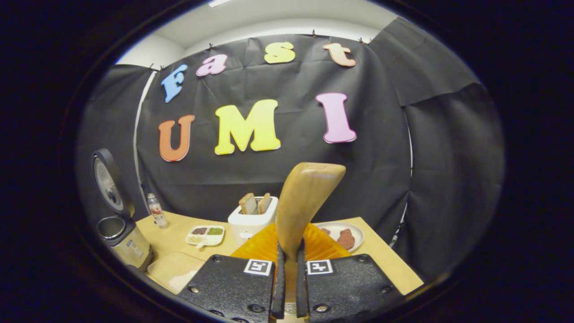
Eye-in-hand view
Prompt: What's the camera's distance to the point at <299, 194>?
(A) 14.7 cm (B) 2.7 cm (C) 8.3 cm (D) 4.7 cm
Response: C

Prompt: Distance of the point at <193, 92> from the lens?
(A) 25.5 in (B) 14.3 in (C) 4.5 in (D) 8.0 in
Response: A

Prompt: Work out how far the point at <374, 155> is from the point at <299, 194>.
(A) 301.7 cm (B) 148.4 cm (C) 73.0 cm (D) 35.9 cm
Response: C

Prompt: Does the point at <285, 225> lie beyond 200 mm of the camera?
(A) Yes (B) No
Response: B

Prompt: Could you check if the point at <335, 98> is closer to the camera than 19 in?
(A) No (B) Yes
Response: A

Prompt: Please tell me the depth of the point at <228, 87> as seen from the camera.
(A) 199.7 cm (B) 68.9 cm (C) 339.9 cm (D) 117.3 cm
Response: B

